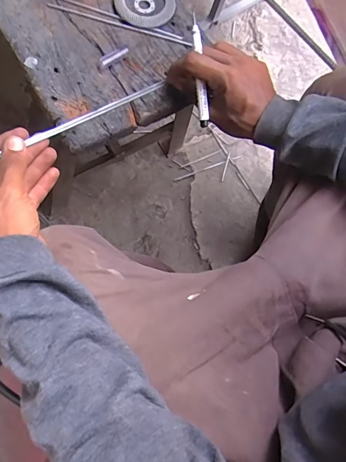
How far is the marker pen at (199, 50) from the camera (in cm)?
43.0
